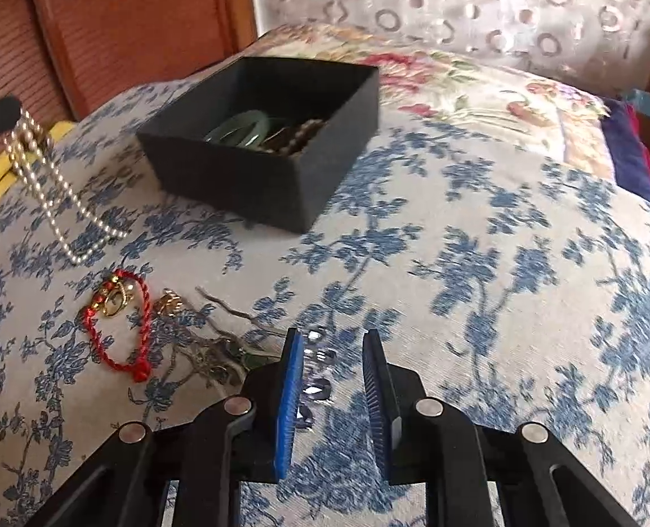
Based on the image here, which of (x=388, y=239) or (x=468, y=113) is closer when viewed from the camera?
(x=388, y=239)

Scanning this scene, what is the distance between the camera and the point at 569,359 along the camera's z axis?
0.143 meters

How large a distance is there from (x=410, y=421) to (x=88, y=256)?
9.32 inches

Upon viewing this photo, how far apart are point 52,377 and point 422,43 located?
7.084 ft

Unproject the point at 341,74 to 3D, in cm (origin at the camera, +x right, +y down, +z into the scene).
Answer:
(1.2, -14.2, 23.4)

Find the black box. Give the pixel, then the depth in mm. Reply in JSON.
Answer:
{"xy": [273, 135], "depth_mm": 230}

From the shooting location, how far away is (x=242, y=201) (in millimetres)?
203

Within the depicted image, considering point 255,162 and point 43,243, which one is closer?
point 255,162

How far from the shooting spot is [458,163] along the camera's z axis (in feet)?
0.776

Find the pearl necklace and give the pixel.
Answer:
(48, 180)

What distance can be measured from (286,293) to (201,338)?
5.0 centimetres

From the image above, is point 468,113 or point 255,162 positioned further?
point 468,113

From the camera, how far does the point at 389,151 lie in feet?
0.818

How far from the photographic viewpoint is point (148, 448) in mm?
65

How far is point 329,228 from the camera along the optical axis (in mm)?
207

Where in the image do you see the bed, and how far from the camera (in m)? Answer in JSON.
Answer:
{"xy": [532, 270], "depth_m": 0.177}

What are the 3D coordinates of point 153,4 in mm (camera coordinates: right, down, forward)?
(-553, -818, 770)

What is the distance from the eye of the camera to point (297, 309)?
17.5cm

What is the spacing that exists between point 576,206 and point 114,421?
1.064ft

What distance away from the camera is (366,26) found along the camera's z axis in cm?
172.1
